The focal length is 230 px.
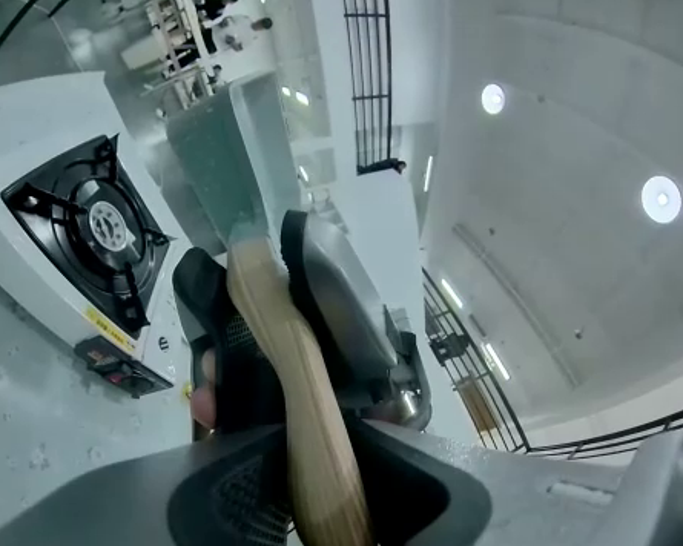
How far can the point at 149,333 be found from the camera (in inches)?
9.82

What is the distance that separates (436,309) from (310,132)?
13.894ft

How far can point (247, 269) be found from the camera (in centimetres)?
10.2

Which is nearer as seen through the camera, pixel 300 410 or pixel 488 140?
pixel 300 410

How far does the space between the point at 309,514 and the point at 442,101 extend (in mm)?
6140

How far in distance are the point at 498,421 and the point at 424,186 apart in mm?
5541

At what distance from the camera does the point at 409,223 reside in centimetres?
366.0

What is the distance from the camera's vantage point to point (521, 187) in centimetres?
392.6

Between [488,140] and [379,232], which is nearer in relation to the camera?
[379,232]

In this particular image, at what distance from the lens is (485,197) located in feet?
15.778

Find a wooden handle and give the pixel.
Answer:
(306,448)

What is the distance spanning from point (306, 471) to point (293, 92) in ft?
16.821

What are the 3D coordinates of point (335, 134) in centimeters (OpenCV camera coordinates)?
(-9.4, -263.6, 412.7)

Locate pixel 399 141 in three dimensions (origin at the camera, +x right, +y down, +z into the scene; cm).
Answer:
(131.5, -297.2, 491.2)

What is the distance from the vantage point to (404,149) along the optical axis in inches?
199.25

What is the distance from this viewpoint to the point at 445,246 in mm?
6539

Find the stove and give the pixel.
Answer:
(68, 240)

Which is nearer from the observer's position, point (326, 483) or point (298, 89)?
point (326, 483)

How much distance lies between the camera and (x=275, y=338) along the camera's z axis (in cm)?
9.2
